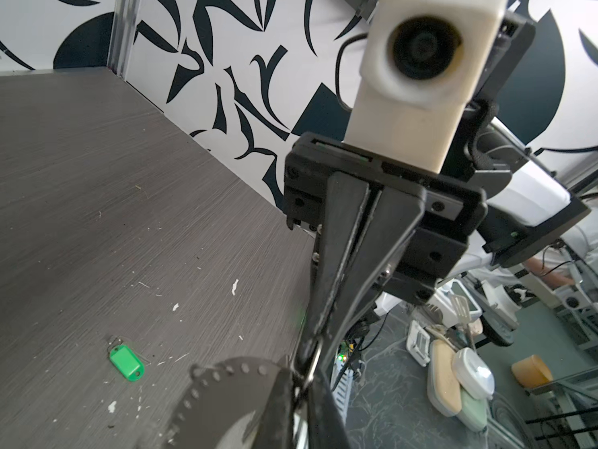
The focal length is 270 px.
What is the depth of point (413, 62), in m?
0.091
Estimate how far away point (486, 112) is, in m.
0.182
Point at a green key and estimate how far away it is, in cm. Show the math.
Pixel: (126, 361)
Edges: (113, 347), (141, 377)
Apparent size = √((141 − 113)² + (377 − 347)²) = 41 px
Actual size ≈ 4.9 cm
Depth = focal length × actual size / apparent size = 270 × 4.9 / 41 = 32.3 cm
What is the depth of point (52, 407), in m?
0.285
